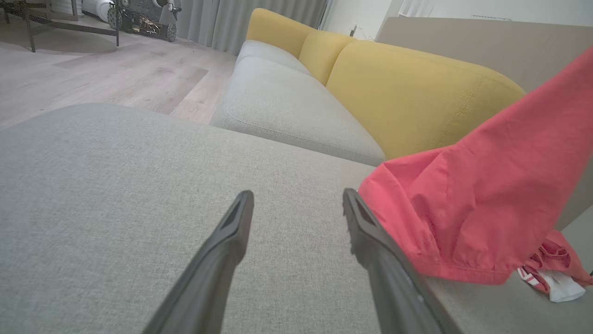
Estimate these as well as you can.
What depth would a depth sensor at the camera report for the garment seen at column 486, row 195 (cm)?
24.3
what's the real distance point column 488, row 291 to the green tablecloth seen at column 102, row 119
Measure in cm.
Not in the image
